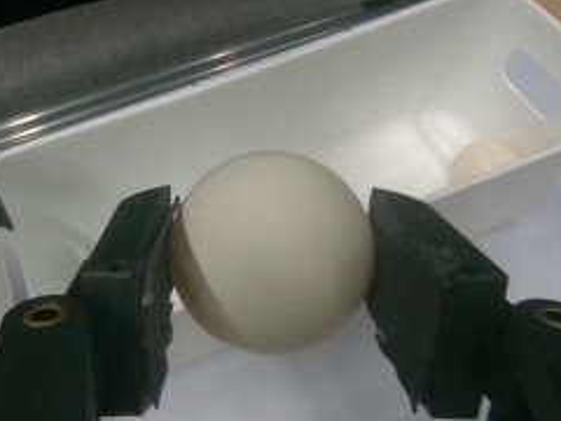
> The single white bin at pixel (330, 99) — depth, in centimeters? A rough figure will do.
28
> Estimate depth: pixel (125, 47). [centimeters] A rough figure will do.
134
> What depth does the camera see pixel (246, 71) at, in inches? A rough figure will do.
9
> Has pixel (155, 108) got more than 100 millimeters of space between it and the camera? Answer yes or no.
Yes
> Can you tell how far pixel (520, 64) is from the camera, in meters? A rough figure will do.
0.37
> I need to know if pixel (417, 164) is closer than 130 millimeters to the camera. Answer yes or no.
No
